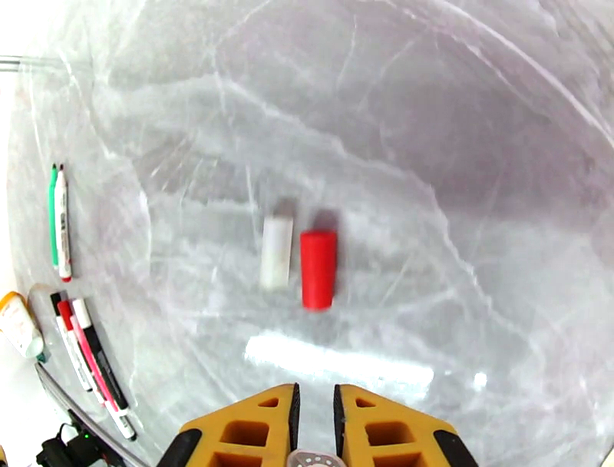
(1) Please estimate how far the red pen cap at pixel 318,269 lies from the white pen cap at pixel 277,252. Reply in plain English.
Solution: roughly 0.025 m
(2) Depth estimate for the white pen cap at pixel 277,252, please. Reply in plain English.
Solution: It's 0.168 m away.
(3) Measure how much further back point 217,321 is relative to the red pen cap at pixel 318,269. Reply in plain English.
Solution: 0.048 m, approximately.
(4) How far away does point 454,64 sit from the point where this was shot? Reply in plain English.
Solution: I'd say 0.128 m.
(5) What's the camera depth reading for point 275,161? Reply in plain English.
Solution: 0.171 m, roughly.
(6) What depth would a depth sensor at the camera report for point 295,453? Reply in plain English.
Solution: 0.061 m or so.
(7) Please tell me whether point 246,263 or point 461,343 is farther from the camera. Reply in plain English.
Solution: Point 246,263, it's more distant.
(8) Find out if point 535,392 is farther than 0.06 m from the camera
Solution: Yes.
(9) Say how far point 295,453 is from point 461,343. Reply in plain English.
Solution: Around 0.120 m.
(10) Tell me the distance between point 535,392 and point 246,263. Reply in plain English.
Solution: Looks like 0.191 m.
